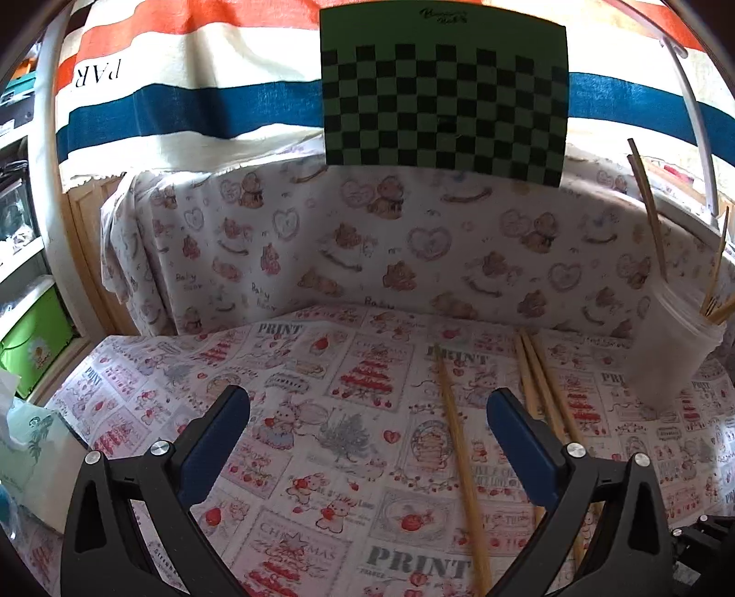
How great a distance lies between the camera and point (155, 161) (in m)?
0.220

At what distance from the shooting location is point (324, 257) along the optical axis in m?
0.261

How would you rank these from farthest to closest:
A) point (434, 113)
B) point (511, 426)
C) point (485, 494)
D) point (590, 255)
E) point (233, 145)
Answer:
point (233, 145) → point (590, 255) → point (434, 113) → point (485, 494) → point (511, 426)

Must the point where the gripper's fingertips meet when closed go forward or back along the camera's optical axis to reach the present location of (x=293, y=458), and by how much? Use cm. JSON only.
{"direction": "forward", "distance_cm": 2.3}

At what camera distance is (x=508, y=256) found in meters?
0.219

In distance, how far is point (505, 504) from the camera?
0.120 metres

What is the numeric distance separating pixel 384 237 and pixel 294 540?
0.755ft

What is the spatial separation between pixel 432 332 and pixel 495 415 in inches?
6.14

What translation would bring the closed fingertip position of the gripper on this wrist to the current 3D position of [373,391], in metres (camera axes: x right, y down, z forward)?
(0.006, 0.027, 0.069)

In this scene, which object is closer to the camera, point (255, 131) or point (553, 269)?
point (553, 269)

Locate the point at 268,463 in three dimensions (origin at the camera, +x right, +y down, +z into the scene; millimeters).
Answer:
(-61, 98, 150)

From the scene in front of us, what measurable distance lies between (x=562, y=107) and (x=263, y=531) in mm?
319

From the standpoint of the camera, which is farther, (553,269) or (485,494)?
(553,269)

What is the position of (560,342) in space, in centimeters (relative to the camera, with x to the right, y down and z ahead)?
(19.4, 3.6, 23.2)

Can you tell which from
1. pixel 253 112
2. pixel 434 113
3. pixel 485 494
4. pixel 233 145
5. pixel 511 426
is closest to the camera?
pixel 511 426

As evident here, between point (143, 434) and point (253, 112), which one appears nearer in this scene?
point (143, 434)

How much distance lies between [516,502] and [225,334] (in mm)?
317

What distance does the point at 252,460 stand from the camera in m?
0.150

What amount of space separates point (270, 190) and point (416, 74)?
0.164m

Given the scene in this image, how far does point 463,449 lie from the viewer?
152 mm

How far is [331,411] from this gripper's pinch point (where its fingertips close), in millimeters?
70

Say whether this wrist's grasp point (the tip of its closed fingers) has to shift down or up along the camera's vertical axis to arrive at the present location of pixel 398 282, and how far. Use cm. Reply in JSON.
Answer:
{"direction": "up", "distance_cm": 5.7}

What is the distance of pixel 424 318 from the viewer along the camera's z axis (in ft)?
0.872

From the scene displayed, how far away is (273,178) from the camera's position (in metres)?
0.229

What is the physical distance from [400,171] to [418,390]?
16.7 cm

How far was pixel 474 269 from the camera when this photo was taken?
0.234 metres

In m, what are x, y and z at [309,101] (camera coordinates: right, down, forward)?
(-0.055, -0.203, 0.221)
